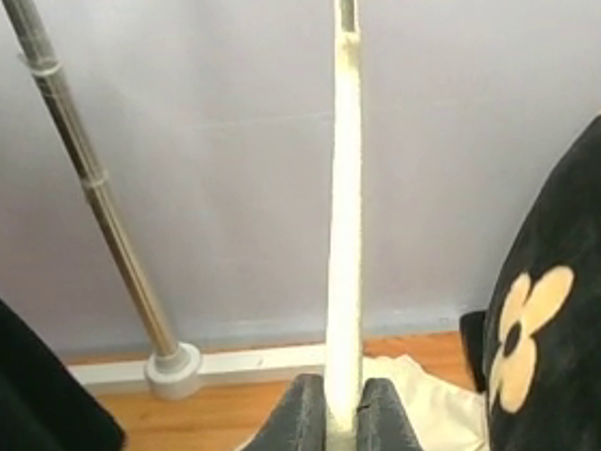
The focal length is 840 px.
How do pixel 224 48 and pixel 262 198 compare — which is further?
pixel 262 198

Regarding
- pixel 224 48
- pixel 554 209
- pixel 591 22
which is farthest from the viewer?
pixel 224 48

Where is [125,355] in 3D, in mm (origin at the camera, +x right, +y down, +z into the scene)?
(-192, 145, 940)

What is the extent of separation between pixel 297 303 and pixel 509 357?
0.415 m

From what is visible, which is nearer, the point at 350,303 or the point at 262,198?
the point at 350,303

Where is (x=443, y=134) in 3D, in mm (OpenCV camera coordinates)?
(134, -84, 777)

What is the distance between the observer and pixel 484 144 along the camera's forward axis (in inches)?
30.58

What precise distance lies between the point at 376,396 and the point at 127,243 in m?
0.631

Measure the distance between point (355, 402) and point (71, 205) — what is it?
2.572 feet

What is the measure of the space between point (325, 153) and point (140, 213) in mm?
204

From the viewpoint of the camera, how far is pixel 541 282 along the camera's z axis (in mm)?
511

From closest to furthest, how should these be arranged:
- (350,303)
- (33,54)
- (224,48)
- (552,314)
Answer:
(350,303), (552,314), (33,54), (224,48)

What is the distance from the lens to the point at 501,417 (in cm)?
50.3

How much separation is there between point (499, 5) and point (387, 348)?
0.348 m

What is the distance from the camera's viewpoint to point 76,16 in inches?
30.19

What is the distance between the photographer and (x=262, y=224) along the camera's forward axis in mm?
856

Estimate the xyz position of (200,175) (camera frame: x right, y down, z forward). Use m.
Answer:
(-0.095, -0.048, 0.835)

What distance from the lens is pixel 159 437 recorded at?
0.793m

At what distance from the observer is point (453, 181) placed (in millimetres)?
802

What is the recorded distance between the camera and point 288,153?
811 mm

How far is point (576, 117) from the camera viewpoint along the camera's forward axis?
749 mm

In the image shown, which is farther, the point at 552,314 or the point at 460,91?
the point at 460,91

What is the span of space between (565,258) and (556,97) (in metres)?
0.289
